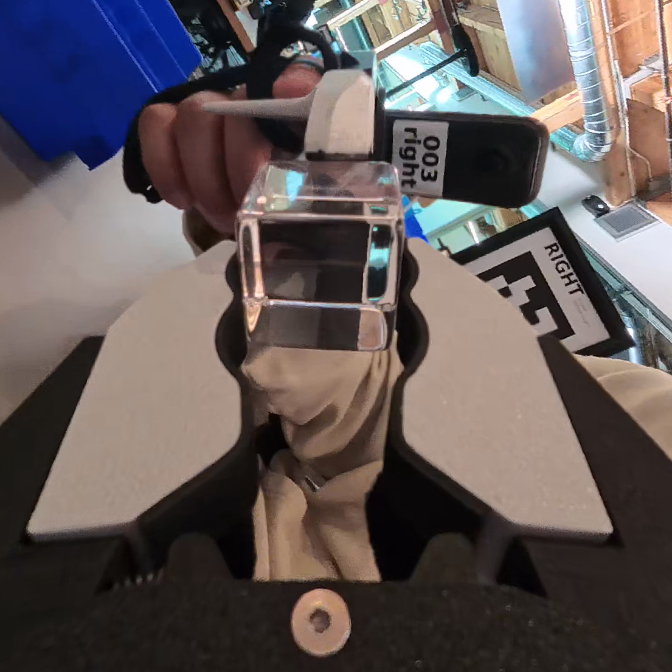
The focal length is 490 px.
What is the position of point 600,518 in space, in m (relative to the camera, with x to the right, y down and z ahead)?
(0.033, 0.022, 0.066)

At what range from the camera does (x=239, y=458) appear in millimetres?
72

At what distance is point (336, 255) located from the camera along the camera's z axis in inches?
4.42

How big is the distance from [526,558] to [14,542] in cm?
6.2

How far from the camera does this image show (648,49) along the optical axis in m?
3.80

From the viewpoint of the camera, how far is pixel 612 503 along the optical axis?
6.7cm

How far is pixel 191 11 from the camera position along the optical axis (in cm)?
239.5

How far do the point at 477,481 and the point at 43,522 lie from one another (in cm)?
5.6

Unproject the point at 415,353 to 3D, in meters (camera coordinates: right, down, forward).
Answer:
(0.015, 0.002, 0.095)

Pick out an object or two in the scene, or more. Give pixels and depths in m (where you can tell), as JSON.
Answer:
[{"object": "clear cube", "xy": [316, 254]}, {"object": "black-and-white patterned marker board", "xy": [546, 291], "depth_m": 0.790}]

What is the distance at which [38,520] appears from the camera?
6.4cm

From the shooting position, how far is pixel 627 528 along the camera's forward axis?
0.214 feet

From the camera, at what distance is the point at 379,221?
107mm

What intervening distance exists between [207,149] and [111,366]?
14.4 cm
